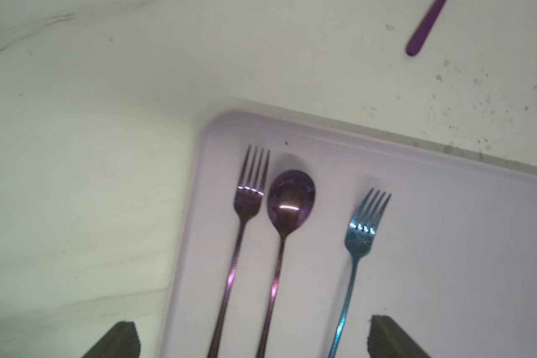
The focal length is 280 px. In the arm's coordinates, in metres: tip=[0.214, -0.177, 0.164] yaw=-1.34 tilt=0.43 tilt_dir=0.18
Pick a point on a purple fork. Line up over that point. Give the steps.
Purple fork: pixel (248, 197)
Spot straight below the gripper: (232, 222)
Error right in the picture ≈ 0.014 m
Error up in the picture ≈ 0.021 m
Picture right, in the arm's axes = (cos(yaw), sin(yaw)) = (cos(-1.34), sin(-1.34)) = (0.229, -0.973)
Picture up, in the arm's axes = (-sin(yaw), cos(yaw)) = (0.973, 0.229)
Move = error right × picture right + error up × picture up = 0.014 × (0.229, -0.973) + 0.021 × (0.973, 0.229) = (0.024, -0.009) m
Target = tip + move = (0.214, -0.177) + (0.024, -0.009) = (0.238, -0.186) m
Length of the move = √(0.024² + (-0.009)²) = 0.026 m
Already lined up (within 0.02 m)? 0.026 ≥ 0.02, so no
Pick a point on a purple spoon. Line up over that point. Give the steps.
Purple spoon: pixel (422, 31)
Spot straight below the gripper: (232, 222)
Error right in the picture ≈ 0.162 m
Error up in the picture ≈ 0.153 m
Picture right, in the arm's axes = (cos(yaw), sin(yaw)) = (cos(-1.34), sin(-1.34)) = (0.229, -0.973)
Picture up, in the arm's axes = (-sin(yaw), cos(yaw)) = (0.973, 0.229)
Move = error right × picture right + error up × picture up = 0.162 × (0.229, -0.973) + 0.153 × (0.973, 0.229) = (0.186, -0.123) m
Target = tip + move = (0.214, -0.177) + (0.186, -0.123) = (0.400, -0.300) m
Length of the move = √(0.186² + (-0.123)²) = 0.223 m
Already lined up (within 0.02 m)? 0.223 ≥ 0.02, so no
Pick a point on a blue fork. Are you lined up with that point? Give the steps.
Blue fork: pixel (363, 224)
Spot straight below the gripper: (232, 222)
Error right in the picture ≈ 0.113 m
Error up in the picture ≈ -0.001 m
Picture right, in the arm's axes = (cos(yaw), sin(yaw)) = (cos(-1.34), sin(-1.34)) = (0.229, -0.973)
Picture up, in the arm's axes = (-sin(yaw), cos(yaw)) = (0.973, 0.229)
Move = error right × picture right + error up × picture up = 0.113 × (0.229, -0.973) + (-0.001) × (0.973, 0.229) = (0.025, -0.110) m
Target = tip + move = (0.214, -0.177) + (0.025, -0.110) = (0.239, -0.287) m
Length of the move = √(0.025² + (-0.110)²) = 0.113 m
Lined up (within 0.02 m)? 0.113 ≥ 0.02, so no
